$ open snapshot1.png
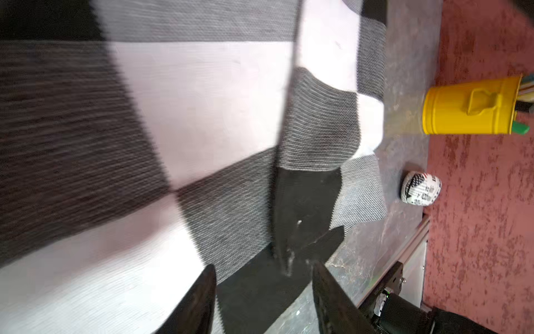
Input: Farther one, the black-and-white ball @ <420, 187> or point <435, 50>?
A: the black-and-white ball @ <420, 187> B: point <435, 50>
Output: B: point <435, 50>
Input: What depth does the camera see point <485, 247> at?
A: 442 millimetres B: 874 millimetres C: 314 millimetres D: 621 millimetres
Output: A: 442 millimetres
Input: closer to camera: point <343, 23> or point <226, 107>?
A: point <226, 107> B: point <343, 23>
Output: A: point <226, 107>
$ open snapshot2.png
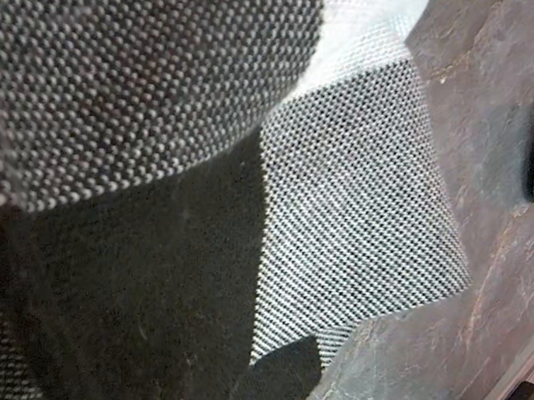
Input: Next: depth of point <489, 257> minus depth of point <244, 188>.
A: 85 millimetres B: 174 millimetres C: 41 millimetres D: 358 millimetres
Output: B: 174 millimetres
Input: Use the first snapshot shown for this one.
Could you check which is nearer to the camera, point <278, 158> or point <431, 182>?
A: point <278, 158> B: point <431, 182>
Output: A: point <278, 158>
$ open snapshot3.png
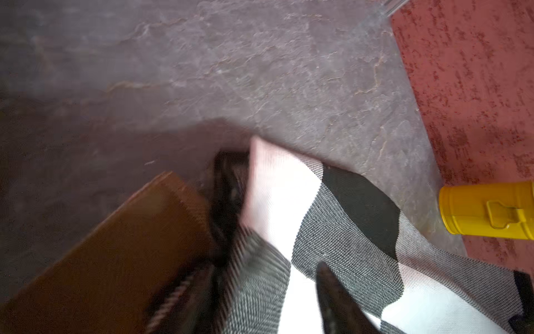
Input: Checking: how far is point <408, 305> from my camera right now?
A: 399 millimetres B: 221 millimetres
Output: B: 221 millimetres
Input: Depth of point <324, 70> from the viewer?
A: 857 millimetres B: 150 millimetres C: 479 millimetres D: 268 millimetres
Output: D: 268 millimetres
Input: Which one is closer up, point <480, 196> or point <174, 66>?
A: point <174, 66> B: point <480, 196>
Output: A: point <174, 66>
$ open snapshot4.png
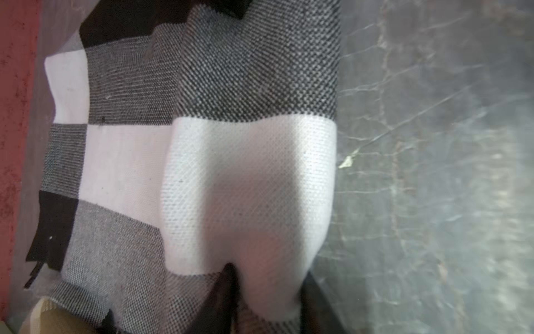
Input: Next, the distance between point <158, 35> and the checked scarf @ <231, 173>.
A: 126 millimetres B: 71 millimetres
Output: A: 126 millimetres
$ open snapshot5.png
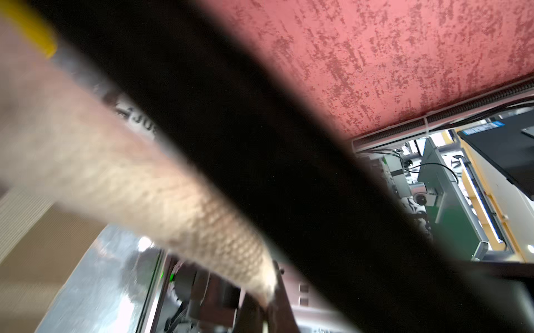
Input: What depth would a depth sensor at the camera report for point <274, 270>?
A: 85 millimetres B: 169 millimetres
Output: A: 85 millimetres
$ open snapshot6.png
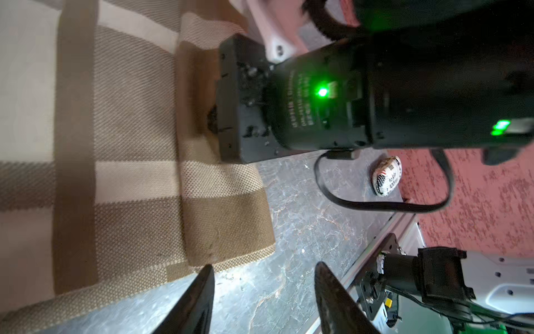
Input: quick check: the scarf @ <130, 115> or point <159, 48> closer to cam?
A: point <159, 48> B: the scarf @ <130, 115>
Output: B: the scarf @ <130, 115>
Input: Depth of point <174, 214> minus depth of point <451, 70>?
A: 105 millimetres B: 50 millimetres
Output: A: 105 millimetres
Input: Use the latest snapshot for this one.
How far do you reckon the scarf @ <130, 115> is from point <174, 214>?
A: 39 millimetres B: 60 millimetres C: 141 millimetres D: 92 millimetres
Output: D: 92 millimetres
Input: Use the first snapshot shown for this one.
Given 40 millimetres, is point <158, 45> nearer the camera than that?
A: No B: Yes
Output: A: No
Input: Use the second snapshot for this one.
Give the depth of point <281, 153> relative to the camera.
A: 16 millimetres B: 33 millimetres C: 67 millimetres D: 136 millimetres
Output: D: 136 millimetres
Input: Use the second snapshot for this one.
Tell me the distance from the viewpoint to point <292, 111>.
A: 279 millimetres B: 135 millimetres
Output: B: 135 millimetres
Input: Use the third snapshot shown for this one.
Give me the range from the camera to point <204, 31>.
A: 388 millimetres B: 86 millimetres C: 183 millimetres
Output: C: 183 millimetres
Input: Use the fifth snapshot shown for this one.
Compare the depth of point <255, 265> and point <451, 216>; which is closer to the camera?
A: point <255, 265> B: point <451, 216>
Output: A: point <255, 265>
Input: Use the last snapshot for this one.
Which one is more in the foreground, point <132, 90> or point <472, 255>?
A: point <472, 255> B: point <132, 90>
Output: B: point <132, 90>
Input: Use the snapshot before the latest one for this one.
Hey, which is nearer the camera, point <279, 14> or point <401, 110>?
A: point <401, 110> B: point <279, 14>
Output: B: point <279, 14>
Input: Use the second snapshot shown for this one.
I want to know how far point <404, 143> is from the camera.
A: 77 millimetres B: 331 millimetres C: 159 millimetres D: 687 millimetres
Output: C: 159 millimetres
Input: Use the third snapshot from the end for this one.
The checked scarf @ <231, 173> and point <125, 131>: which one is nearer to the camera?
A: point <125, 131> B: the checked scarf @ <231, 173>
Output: B: the checked scarf @ <231, 173>
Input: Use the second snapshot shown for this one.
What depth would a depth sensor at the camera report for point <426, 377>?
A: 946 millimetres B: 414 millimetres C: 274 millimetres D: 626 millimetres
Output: C: 274 millimetres
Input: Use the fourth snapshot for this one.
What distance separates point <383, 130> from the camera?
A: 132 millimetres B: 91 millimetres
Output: B: 91 millimetres
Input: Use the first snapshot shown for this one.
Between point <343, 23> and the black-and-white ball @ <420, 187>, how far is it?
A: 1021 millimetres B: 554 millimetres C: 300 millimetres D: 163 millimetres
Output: C: 300 millimetres
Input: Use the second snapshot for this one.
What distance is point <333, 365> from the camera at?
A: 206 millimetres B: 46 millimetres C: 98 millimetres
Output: A: 206 millimetres
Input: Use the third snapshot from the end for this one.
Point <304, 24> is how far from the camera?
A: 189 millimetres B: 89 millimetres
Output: B: 89 millimetres
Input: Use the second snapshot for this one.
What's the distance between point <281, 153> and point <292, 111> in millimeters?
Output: 10 millimetres
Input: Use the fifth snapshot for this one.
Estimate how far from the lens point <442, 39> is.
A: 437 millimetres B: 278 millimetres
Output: B: 278 millimetres
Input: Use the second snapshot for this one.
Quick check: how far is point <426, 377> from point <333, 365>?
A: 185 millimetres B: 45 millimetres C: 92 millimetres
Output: C: 92 millimetres
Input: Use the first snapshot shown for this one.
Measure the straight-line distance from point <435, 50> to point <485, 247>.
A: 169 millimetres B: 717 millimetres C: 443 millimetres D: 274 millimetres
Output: C: 443 millimetres
